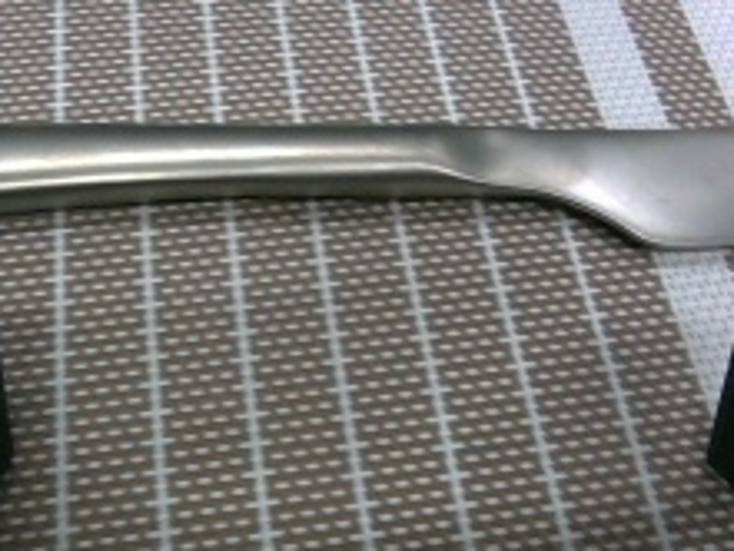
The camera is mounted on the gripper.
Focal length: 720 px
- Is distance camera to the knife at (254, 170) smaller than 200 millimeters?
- yes
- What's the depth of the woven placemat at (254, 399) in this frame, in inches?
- 3.9 inches
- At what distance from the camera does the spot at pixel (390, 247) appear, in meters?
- 0.110 meters
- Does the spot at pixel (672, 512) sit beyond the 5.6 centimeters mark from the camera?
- yes
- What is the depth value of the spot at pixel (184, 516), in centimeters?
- 9.0 centimeters
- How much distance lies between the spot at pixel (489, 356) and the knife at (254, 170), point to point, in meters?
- 0.044 meters
